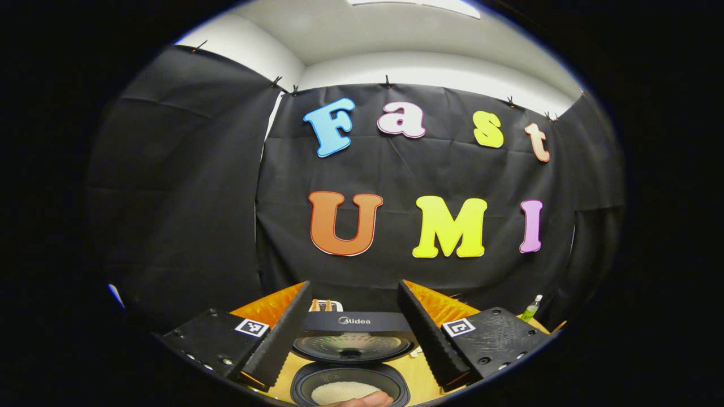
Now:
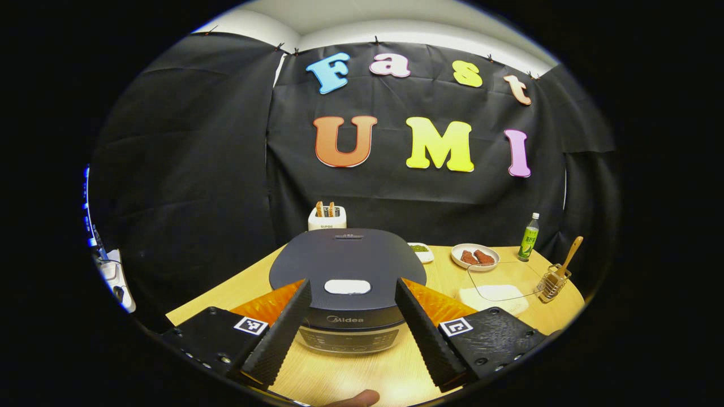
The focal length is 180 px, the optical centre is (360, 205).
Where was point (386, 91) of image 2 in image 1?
[395, 159]
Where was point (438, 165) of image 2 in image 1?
[447, 253]
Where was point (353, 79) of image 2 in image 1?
[357, 140]
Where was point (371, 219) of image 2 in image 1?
[369, 305]
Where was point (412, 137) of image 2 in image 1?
[421, 222]
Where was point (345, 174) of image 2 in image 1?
[344, 263]
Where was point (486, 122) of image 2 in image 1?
[503, 195]
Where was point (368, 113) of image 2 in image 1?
[373, 189]
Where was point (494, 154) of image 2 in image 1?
[507, 232]
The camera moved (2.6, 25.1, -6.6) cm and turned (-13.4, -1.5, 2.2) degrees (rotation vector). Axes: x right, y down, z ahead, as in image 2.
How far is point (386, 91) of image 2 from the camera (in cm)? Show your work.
In image 1: (395, 159)
Lens distortion: too large to triangulate
Depth by eye ≈ 71.0 cm
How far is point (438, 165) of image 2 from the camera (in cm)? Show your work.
In image 1: (447, 253)
Lens distortion: too large to triangulate
Depth by eye ≈ 73.5 cm
